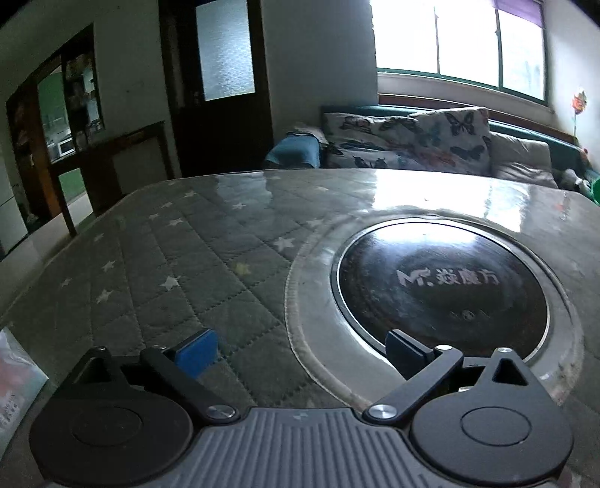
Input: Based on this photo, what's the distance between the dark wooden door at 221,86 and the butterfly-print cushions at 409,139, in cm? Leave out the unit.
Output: 163.3
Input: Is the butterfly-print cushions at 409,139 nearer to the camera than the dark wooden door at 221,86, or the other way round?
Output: butterfly-print cushions
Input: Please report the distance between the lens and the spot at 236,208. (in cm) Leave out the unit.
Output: 40.9
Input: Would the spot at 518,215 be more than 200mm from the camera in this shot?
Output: Yes
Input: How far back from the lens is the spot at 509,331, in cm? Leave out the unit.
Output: 18.6
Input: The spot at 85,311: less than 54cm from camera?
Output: Yes
